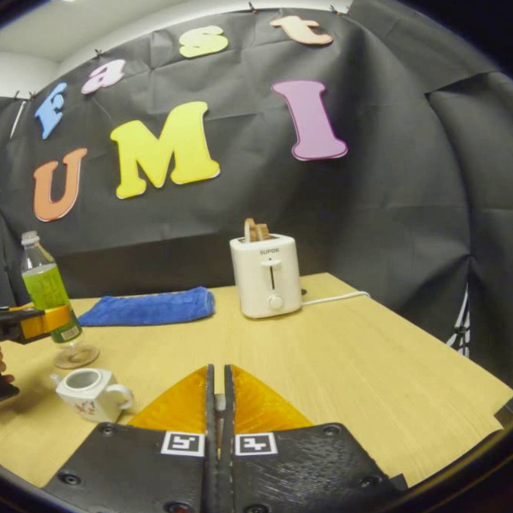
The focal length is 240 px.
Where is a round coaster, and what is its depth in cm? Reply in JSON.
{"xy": [77, 356], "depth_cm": 34.7}
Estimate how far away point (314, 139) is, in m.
0.536
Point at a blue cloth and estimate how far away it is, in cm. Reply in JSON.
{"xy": [161, 309], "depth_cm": 55.6}
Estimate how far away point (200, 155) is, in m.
0.651
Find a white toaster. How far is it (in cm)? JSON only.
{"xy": [263, 259], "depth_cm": 43.9}
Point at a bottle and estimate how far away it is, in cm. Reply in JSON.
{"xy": [40, 268], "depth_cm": 27.2}
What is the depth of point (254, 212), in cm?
64.8
